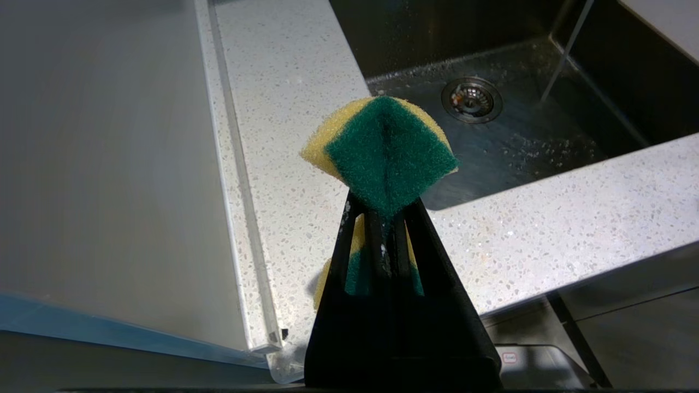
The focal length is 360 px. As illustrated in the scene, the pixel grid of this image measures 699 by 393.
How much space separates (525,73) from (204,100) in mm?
661

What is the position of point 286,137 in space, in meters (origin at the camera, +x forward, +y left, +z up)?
(0.389, 0.067, 0.070)

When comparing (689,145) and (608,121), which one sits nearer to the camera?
(689,145)

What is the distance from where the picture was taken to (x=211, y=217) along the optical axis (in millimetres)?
254

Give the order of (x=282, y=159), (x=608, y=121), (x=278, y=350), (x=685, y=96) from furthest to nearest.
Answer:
(x=608, y=121) > (x=685, y=96) > (x=282, y=159) > (x=278, y=350)

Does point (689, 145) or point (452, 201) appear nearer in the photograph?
point (689, 145)

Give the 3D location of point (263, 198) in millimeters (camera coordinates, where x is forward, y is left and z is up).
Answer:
(355, 84, 3)

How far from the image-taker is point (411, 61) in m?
0.706

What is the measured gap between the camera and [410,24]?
2.100 ft

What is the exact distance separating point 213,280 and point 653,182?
425mm

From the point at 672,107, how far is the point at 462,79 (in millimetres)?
340

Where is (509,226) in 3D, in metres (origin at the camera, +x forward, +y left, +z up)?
(0.329, -0.150, -0.023)

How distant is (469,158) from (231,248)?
49.3 centimetres

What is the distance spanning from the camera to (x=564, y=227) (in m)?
0.328

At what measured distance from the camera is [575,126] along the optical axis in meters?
0.661

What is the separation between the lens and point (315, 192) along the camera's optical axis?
360 mm

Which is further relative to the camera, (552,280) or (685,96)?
(685,96)

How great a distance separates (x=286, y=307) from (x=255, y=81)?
0.269 metres

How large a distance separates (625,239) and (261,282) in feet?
1.072

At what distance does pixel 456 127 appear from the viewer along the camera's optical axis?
2.223 ft

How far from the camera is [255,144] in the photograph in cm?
38.3

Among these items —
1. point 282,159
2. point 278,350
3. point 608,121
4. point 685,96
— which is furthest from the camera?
point 608,121

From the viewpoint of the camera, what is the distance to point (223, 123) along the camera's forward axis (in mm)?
341
